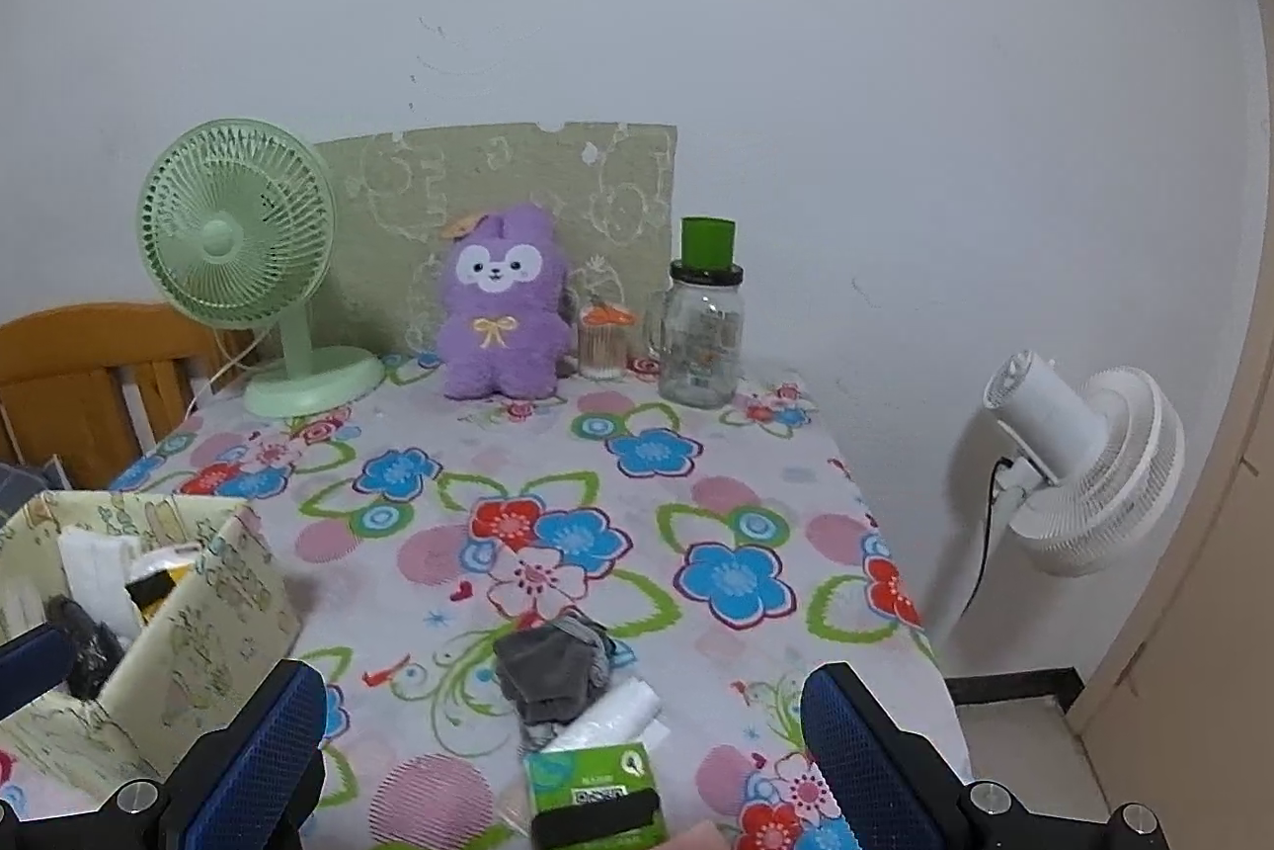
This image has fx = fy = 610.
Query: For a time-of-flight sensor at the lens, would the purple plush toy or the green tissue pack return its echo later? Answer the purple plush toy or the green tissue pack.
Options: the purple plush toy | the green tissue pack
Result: the purple plush toy
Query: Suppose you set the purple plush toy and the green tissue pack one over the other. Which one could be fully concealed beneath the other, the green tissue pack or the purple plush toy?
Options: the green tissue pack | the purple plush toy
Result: the green tissue pack
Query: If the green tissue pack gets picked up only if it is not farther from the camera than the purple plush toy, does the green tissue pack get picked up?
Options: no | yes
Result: yes
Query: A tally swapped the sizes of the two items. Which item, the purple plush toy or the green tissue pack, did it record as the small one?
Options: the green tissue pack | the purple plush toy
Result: the purple plush toy
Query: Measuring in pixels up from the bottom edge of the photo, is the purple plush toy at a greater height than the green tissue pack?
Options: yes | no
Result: yes
